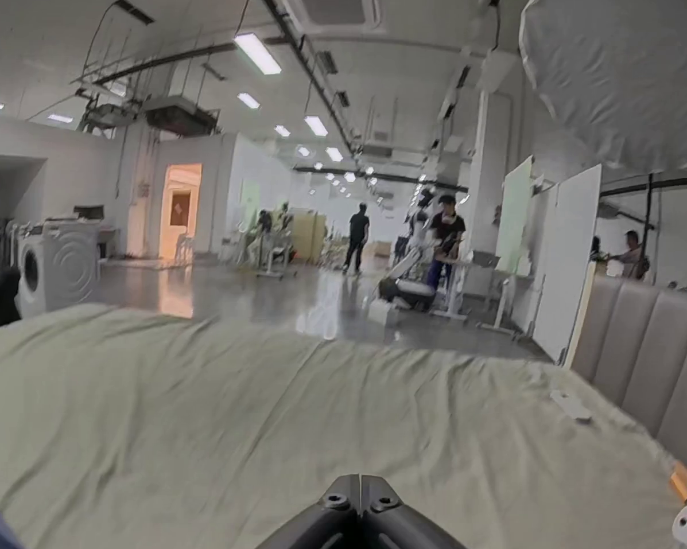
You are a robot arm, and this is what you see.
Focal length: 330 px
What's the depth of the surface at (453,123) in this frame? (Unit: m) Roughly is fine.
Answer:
6.7 m.
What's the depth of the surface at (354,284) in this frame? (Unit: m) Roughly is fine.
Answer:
5.6 m.
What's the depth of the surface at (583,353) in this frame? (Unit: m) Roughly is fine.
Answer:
0.9 m.
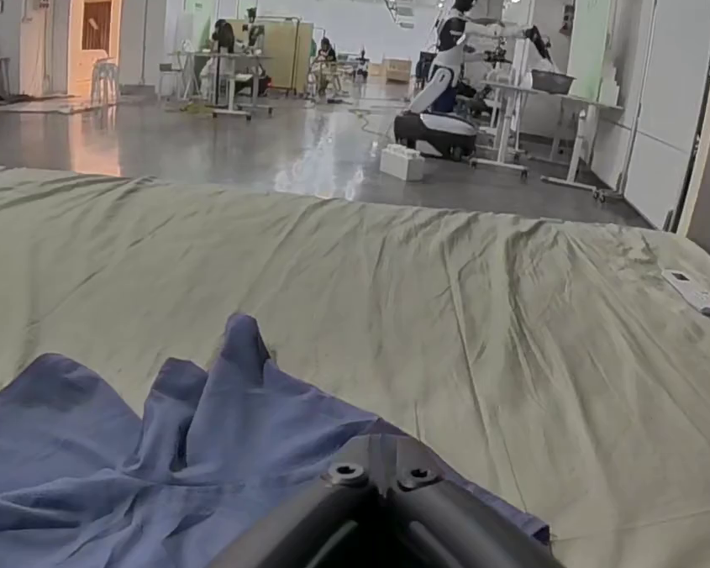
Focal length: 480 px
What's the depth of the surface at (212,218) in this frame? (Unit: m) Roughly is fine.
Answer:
0.8 m.
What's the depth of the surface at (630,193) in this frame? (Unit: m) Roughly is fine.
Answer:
3.0 m.
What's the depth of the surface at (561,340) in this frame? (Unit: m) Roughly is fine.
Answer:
0.5 m.
